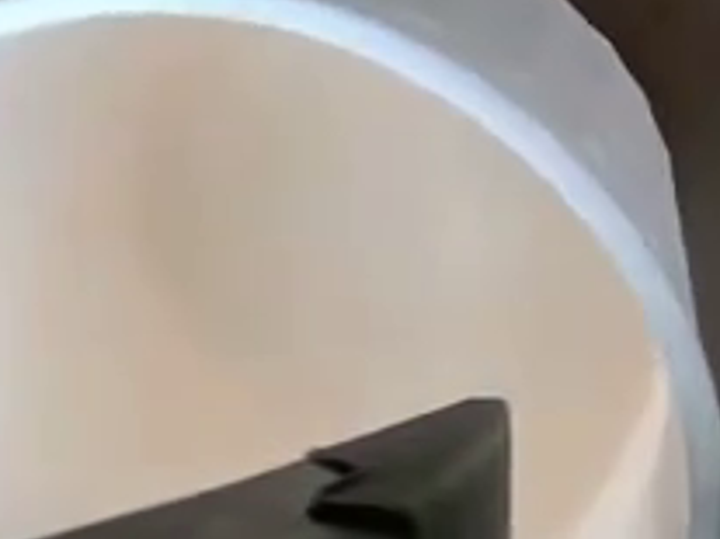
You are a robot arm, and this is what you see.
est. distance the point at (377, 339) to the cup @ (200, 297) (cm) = 2.7
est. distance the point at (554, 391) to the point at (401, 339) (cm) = 2.4
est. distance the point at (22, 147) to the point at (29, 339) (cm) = 2.3
